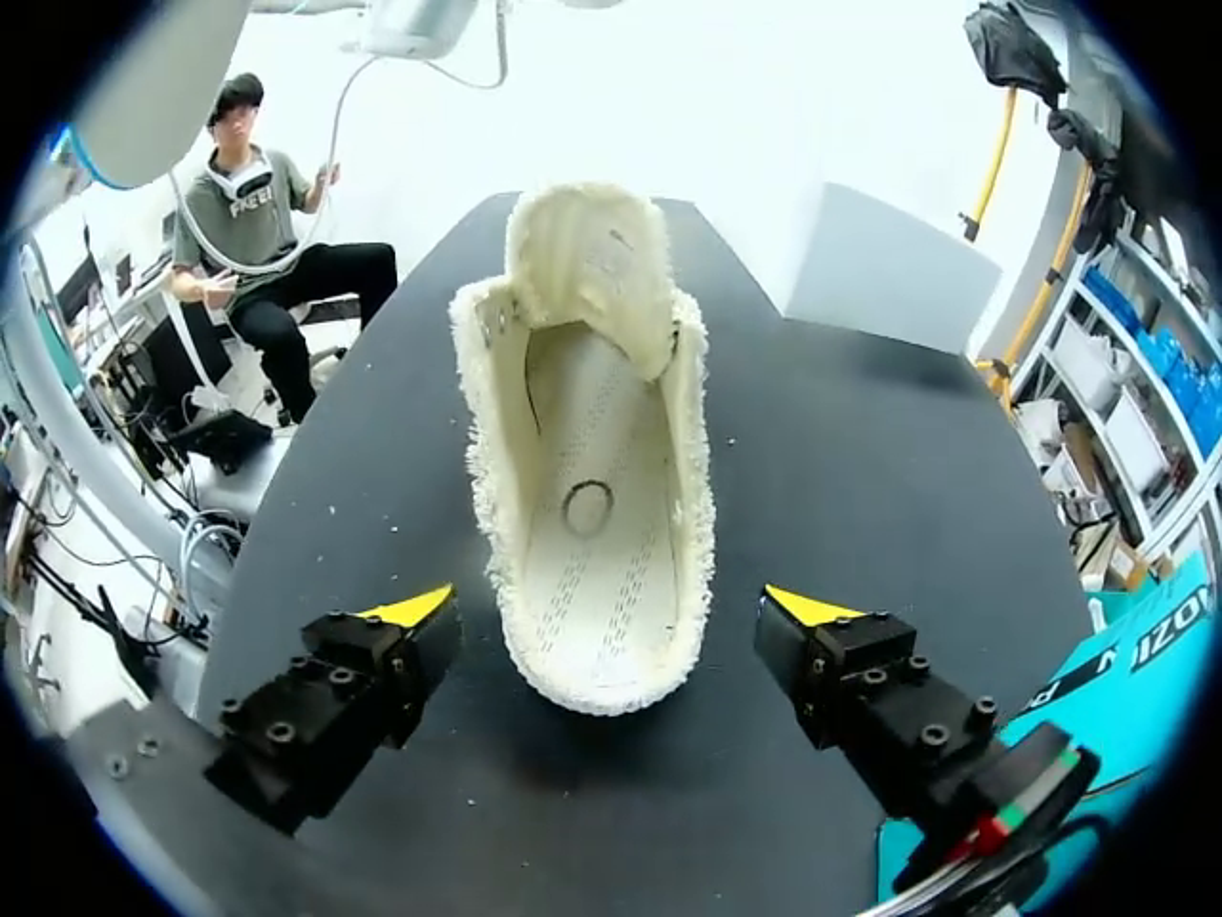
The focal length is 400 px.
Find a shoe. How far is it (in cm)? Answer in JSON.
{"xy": [594, 461], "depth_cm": 19.9}
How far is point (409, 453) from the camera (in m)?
0.20
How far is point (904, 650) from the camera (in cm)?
6.1
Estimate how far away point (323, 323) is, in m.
1.54
